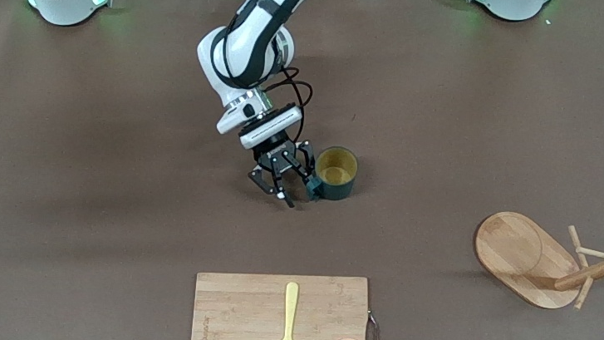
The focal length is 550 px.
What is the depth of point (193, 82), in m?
1.231
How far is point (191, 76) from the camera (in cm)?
123.9
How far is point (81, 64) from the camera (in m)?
1.255
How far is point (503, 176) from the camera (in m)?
1.138
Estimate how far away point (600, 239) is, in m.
1.090
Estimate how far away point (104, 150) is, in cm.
118.1
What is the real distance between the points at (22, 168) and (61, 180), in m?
0.091
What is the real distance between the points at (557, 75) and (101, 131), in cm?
101.6
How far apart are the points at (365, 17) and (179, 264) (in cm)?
70.9
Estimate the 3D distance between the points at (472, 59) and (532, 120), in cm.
19.3
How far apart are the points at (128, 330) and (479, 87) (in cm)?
89.8
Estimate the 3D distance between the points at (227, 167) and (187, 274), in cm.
23.8
